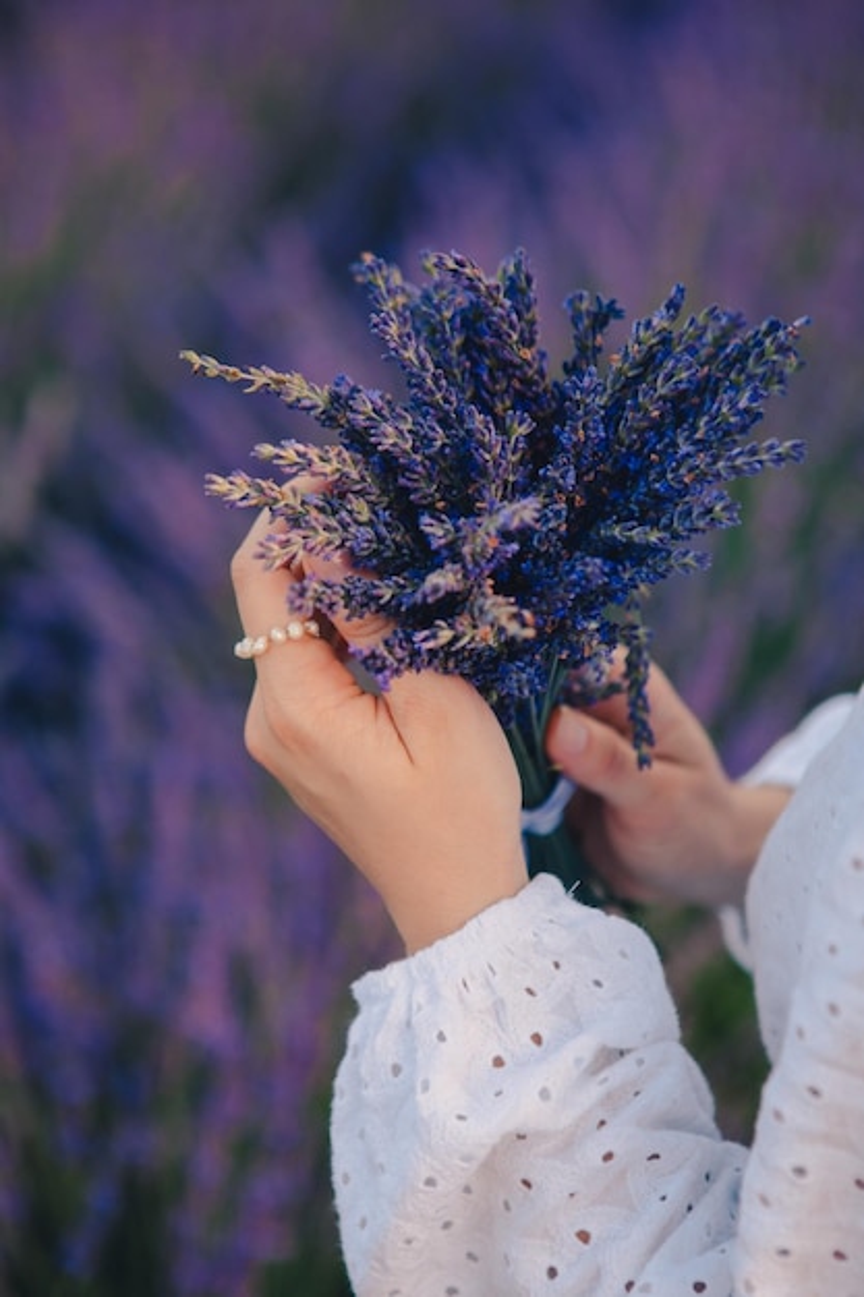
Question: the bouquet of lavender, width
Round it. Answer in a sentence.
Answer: The bouquet of lavender is approximately 16 cm in width.

